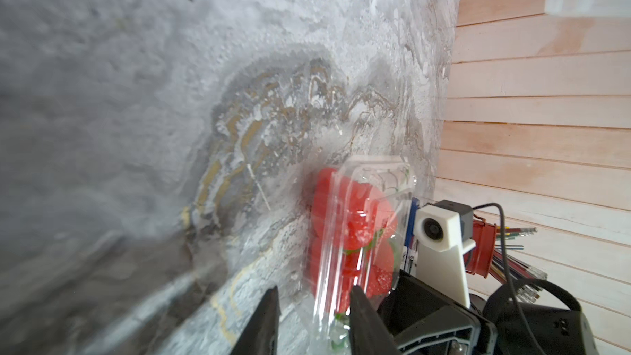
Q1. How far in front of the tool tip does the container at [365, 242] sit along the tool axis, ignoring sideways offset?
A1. 4.2 cm.

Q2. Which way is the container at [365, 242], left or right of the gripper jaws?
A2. Right.

